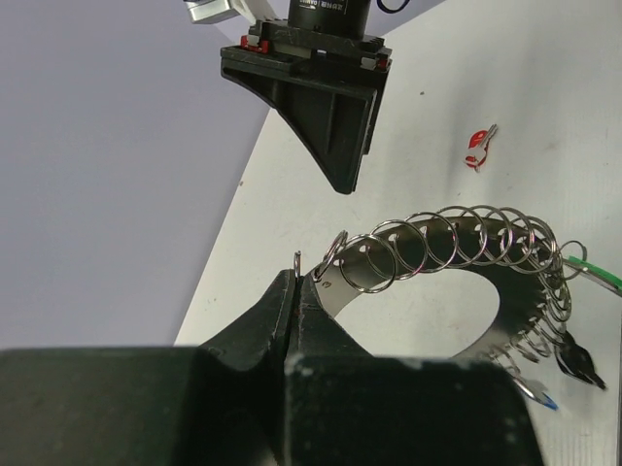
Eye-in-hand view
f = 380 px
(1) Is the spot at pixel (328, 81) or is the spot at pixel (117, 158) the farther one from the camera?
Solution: the spot at pixel (117, 158)
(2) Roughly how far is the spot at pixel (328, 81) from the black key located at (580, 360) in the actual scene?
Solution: 26.6 cm
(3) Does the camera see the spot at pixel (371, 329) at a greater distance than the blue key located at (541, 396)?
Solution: yep
